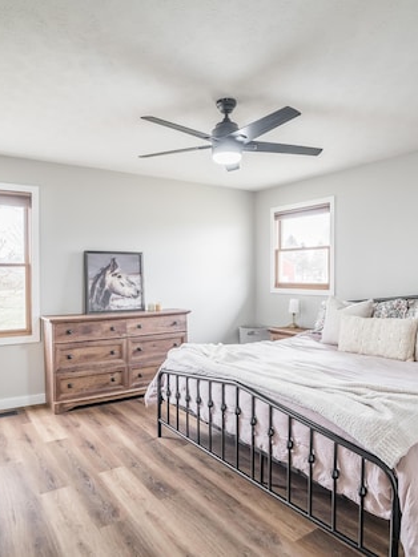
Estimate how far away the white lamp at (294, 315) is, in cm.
500.0
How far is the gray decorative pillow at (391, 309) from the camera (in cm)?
380.6
